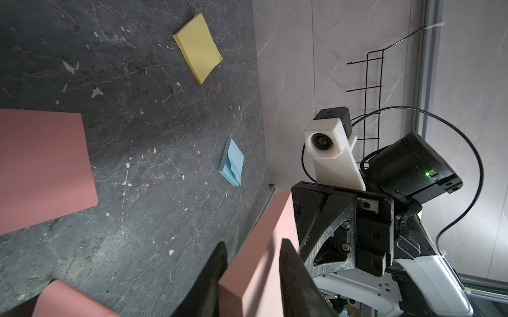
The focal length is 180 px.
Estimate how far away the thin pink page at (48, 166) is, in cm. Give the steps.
Physical size ≈ 7.5 cm
Edges: (48, 111), (48, 220)
Apparent size = 220 - 111 = 109 px
Distance from the camera = focal length × physical size / apparent size = 180 × 7.5 / 109 = 12.4 cm
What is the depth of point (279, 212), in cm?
10.0
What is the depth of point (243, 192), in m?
0.466
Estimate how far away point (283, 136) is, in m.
0.687
